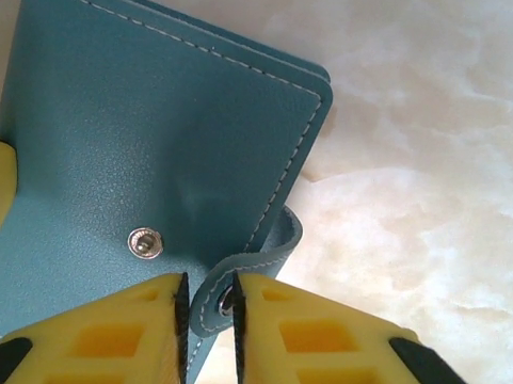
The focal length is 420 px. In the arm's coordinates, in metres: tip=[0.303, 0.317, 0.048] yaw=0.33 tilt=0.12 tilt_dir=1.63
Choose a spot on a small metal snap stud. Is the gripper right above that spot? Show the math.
Small metal snap stud: at (146, 244)
Going straight down, the gripper lands at: (212, 293)
Gap right in the picture ~ -0.015 m
Gap up in the picture ~ 0.005 m
Picture right, in the arm's axes = (cos(yaw), sin(yaw)) = (cos(0.33), sin(0.33)) = (0.946, 0.324)
Picture up, in the arm's axes = (-sin(yaw), cos(yaw)) = (-0.324, 0.946)
Move = gap right * picture right + gap up * picture up = -0.015 * (0.946, 0.324) + 0.005 * (-0.324, 0.946) = (-0.016, 0.000) m
Goal = tip + move = (0.303, 0.317) + (-0.016, 0.000) = (0.287, 0.317) m
Length of the move = sqrt((-0.016)**2 + 0.000**2) = 0.016 m
Lined up (within 0.02 m)? 0.016 < 0.02, so yes
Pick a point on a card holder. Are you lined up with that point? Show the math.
Card holder: at (148, 118)
Going straight down, the gripper lands at: (212, 293)
Gap right in the picture ~ -0.013 m
Gap up in the picture ~ 0.036 m
Picture right, in the arm's axes = (cos(yaw), sin(yaw)) = (cos(0.33), sin(0.33)) = (0.946, 0.324)
Picture up, in the arm's axes = (-sin(yaw), cos(yaw)) = (-0.324, 0.946)
Move = gap right * picture right + gap up * picture up = -0.013 * (0.946, 0.324) + 0.036 * (-0.324, 0.946) = (-0.024, 0.030) m
Goal = tip + move = (0.303, 0.317) + (-0.024, 0.030) = (0.279, 0.347) m
Length of the move = sqrt((-0.024)**2 + 0.030**2) = 0.038 m
Lined up (within 0.02 m)? 0.038 >= 0.02, so no
